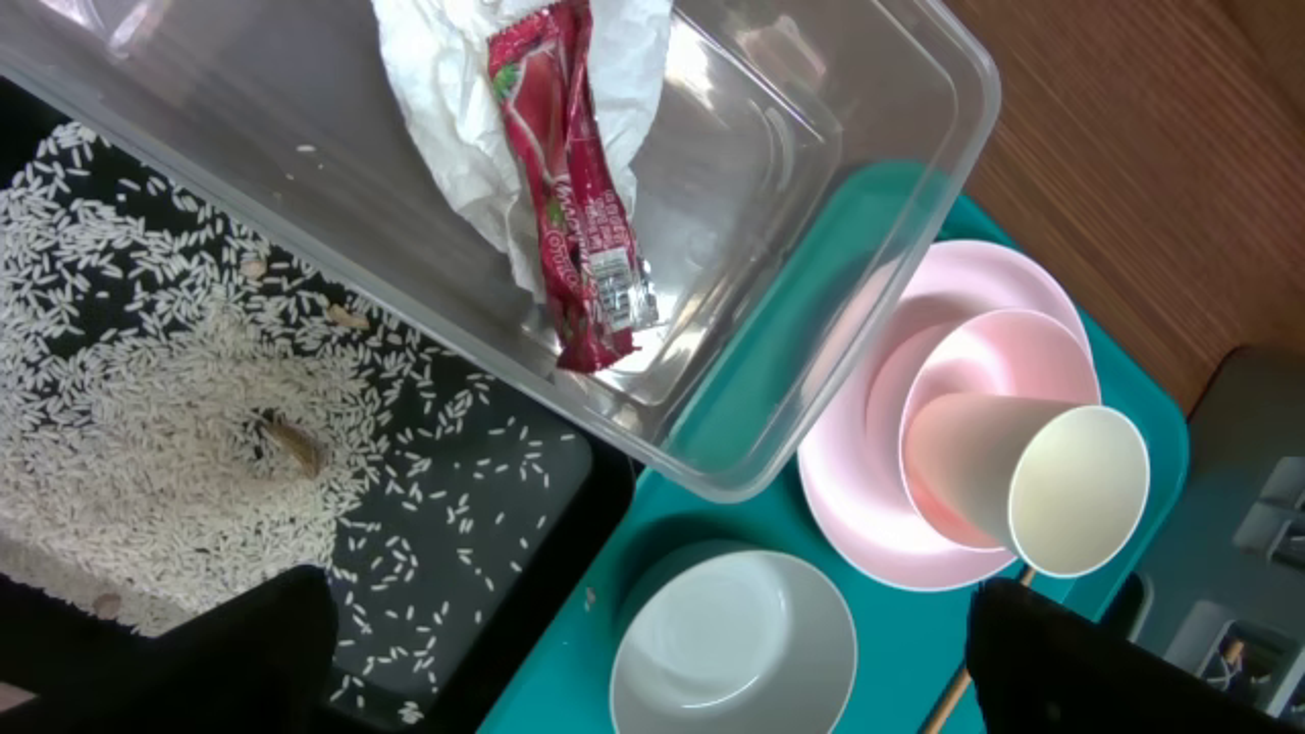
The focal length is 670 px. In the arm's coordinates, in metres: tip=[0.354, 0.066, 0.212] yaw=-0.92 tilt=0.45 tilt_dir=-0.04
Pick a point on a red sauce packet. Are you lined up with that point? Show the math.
Red sauce packet: at (596, 288)
Where the gripper would land: (514, 389)
Gap right in the image ~ 0.031 m
Gap up in the image ~ 0.046 m
Image right, in the arm's axes = (cos(yaw), sin(yaw)) = (cos(-0.92), sin(-0.92)) = (0.606, -0.796)
Image up, in the arm's axes = (-sin(yaw), cos(yaw)) = (0.796, 0.606)
Move = gap right * image right + gap up * image up = 0.031 * (0.606, -0.796) + 0.046 * (0.796, 0.606) = (0.055, 0.003) m
New position = tip + move = (0.354, 0.066) + (0.055, 0.003) = (0.409, 0.069) m
Distance to move = sqrt(0.055**2 + 0.003**2) = 0.055 m
Lined up (within 0.02 m)? 0.055 >= 0.02, so no
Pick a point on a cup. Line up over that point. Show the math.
Cup: at (1030, 461)
Where the gripper would land: (514, 389)
Gap right in the image ~ 0.199 m
Gap up in the image ~ -0.023 m
Image right, in the arm's axes = (cos(yaw), sin(yaw)) = (cos(-0.92), sin(-0.92)) = (0.606, -0.796)
Image up, in the arm's axes = (-sin(yaw), cos(yaw)) = (0.796, 0.606)
Move = gap right * image right + gap up * image up = 0.199 * (0.606, -0.796) + (-0.023) * (0.796, 0.606) = (0.102, -0.172) m
New position = tip + move = (0.354, 0.066) + (0.102, -0.172) = (0.456, -0.106) m
Distance to move = sqrt(0.102**2 + (-0.172)**2) = 0.200 m
Already lined up (within 0.02 m)? 0.200 >= 0.02, so no
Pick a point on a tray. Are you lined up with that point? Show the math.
Tray: at (908, 622)
Where the gripper would land: (514, 389)
Gap right in the image ~ 0.220 m
Gap up in the image ~ -0.144 m
Image right, in the arm's axes = (cos(yaw), sin(yaw)) = (cos(-0.92), sin(-0.92)) = (0.606, -0.796)
Image up, in the arm's axes = (-sin(yaw), cos(yaw)) = (0.796, 0.606)
Move = gap right * image right + gap up * image up = 0.220 * (0.606, -0.796) + (-0.144) * (0.796, 0.606) = (0.019, -0.262) m
New position = tip + move = (0.354, 0.066) + (0.019, -0.262) = (0.373, -0.196) m
Distance to move = sqrt(0.019**2 + (-0.262)**2) = 0.263 m
Lined up (within 0.02 m)? 0.263 >= 0.02, so no
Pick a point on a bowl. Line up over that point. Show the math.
Bowl: at (737, 653)
Where the gripper would land: (514, 389)
Gap right in the image ~ 0.111 m
Gap up in the image ~ -0.143 m
Image right, in the arm's axes = (cos(yaw), sin(yaw)) = (cos(-0.92), sin(-0.92)) = (0.606, -0.796)
Image up, in the arm's axes = (-sin(yaw), cos(yaw)) = (0.796, 0.606)
Move = gap right * image right + gap up * image up = 0.111 * (0.606, -0.796) + (-0.143) * (0.796, 0.606) = (-0.047, -0.175) m
New position = tip + move = (0.354, 0.066) + (-0.047, -0.175) = (0.307, -0.109) m
Distance to move = sqrt((-0.047)**2 + (-0.175)**2) = 0.181 m
Already lined up (within 0.02 m)? 0.181 >= 0.02, so no
